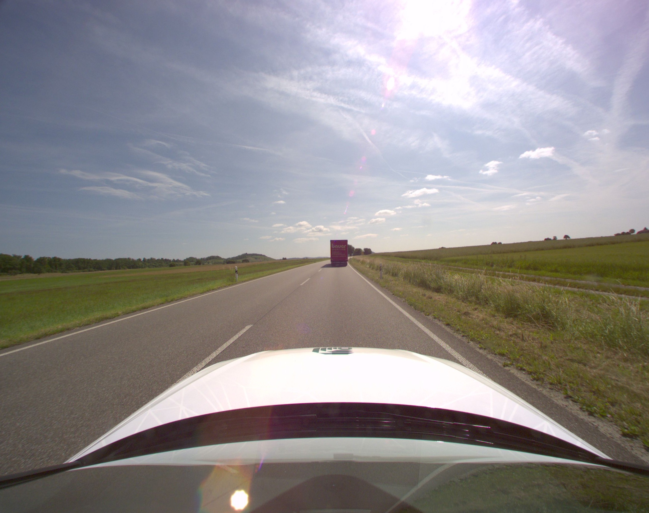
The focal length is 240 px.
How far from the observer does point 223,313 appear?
6909mm

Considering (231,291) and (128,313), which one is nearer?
(128,313)

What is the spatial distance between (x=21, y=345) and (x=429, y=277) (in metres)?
12.4

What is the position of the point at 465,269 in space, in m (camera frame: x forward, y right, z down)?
(18.89, 10.63, 1.10)

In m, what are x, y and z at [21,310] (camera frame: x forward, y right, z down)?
(13.67, -17.30, 3.11)

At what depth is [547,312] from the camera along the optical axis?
16.5 ft

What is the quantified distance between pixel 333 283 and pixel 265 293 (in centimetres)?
428

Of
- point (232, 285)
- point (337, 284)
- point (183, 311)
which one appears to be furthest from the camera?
point (232, 285)

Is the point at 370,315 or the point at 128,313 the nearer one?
the point at 370,315

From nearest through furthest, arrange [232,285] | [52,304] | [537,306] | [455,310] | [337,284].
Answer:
[537,306] < [455,310] < [337,284] < [232,285] < [52,304]

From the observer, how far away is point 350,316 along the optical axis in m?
6.18

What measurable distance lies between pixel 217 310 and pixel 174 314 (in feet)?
3.59

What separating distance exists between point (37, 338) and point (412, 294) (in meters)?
10.1

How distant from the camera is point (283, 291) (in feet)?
36.3

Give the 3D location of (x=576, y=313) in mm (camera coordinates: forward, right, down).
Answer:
(5388, 5487, 1292)

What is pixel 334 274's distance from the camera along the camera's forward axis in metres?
19.9

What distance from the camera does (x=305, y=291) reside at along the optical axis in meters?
10.6

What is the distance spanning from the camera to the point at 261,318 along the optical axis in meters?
6.00

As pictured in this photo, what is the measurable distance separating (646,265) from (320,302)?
1377 cm

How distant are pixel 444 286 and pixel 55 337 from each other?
11.3 meters

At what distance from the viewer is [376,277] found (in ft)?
51.6

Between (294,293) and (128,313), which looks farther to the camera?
(294,293)

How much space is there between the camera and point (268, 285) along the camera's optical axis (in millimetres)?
13618
